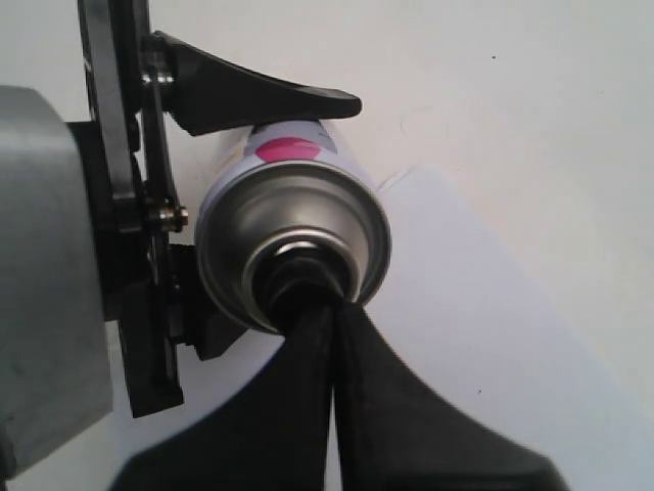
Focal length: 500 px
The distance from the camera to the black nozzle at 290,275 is 13.5 centimetres.
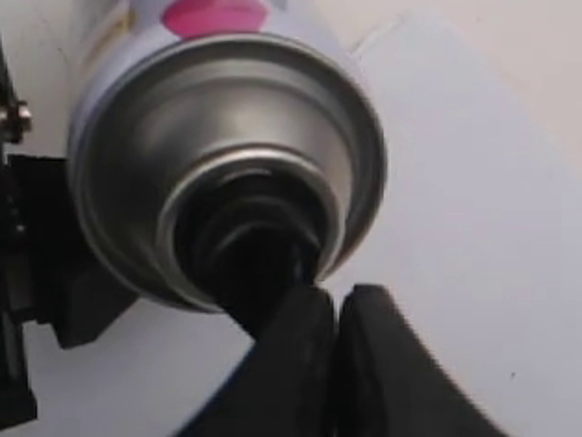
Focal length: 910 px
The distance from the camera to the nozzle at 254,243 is 14.3 centimetres.
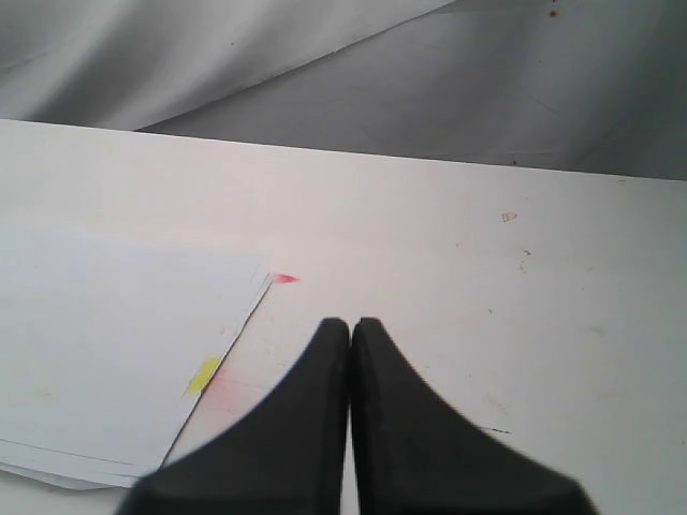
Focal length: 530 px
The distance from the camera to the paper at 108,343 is 38.5 centimetres.
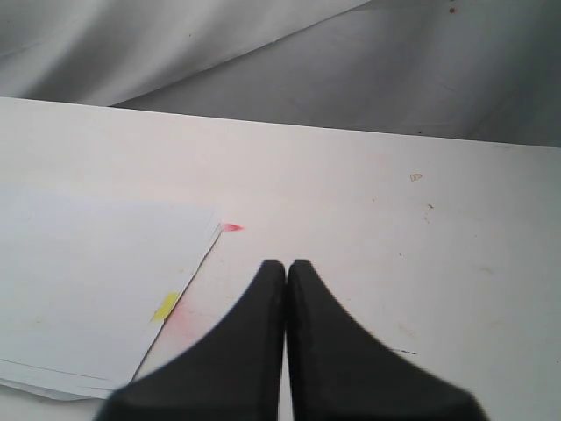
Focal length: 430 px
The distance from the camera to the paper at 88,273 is 39.3 centimetres.
